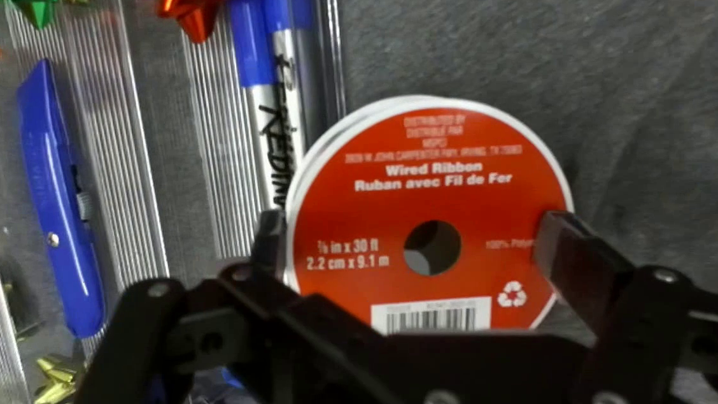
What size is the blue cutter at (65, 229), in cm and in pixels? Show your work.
Physical size ≈ 13.3 cm
Edges: (27, 77), (92, 335)
Size in the image = √((92 − 27)² + (335 − 77)²) = 266 px
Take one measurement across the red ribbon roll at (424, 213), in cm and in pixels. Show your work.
Physical size ≈ 8.5 cm
Edges: (287, 210), (539, 217)
Size in the image = √((539 − 287)² + (217 − 210)²) = 252 px
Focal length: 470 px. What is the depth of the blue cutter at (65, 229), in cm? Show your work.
Depth = focal length × physical size / size in the image = 470 × 13.3 / 266 = 23.5 cm
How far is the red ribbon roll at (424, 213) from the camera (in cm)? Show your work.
Depth = focal length × physical size / size in the image = 470 × 8.5 / 252 = 15.9 cm
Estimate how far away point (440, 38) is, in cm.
17.8
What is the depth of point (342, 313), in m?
0.094
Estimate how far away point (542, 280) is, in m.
0.163
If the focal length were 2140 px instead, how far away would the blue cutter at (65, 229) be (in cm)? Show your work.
Depth = focal length × physical size / size in the image = 2140 × 13.3 / 266 = 107.0 cm
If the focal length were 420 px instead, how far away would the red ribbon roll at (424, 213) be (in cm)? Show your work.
Depth = focal length × physical size / size in the image = 420 × 8.5 / 252 = 14.2 cm
